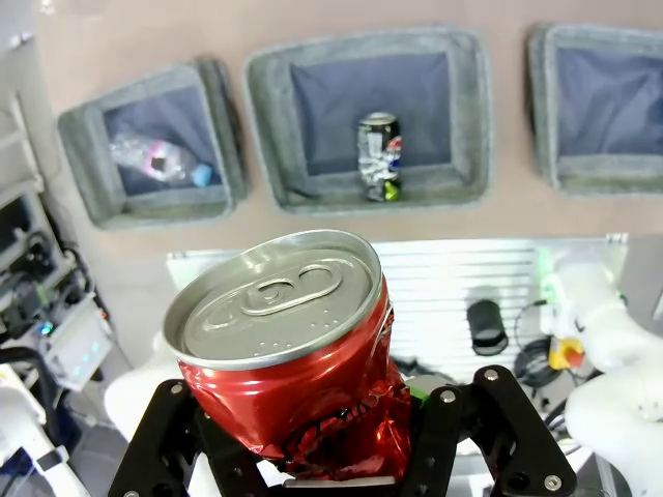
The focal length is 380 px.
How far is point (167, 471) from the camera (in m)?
0.079
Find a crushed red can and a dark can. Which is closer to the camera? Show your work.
Crushed red can: pixel (277, 335), depth ≈ 9.3 cm
Dark can: pixel (378, 137), depth ≈ 45.2 cm
Comparison: 9.3 < 45.2
Closer: crushed red can
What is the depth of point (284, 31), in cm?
44.0
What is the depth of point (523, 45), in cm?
39.6
